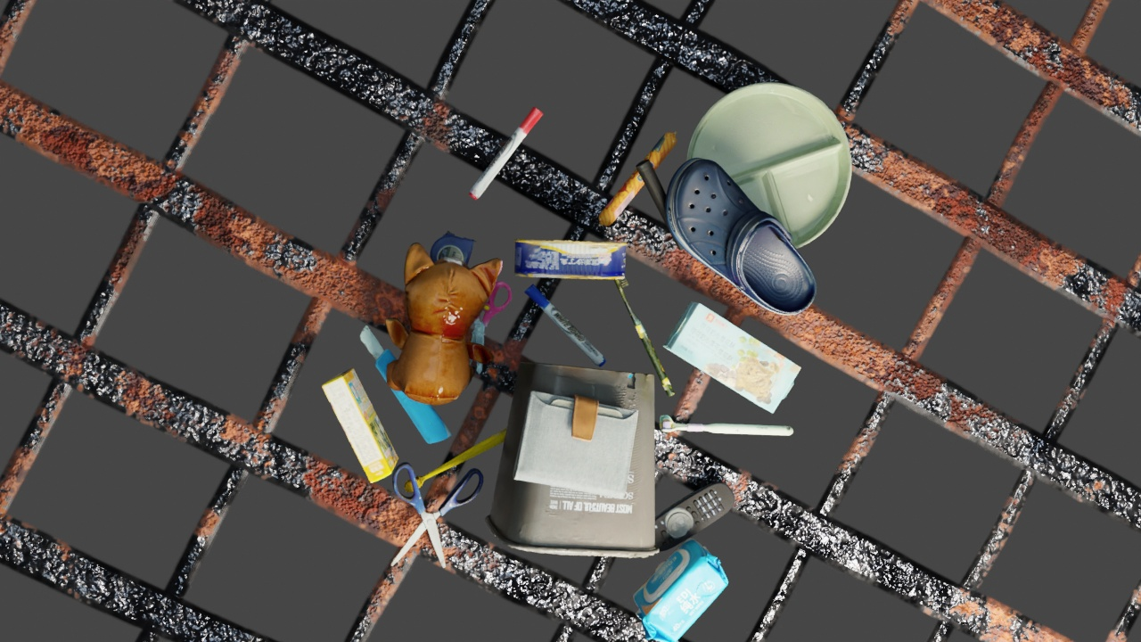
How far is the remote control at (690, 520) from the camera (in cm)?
113.5
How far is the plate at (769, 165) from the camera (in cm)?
111.2
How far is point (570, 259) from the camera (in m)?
1.048
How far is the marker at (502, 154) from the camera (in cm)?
108.3
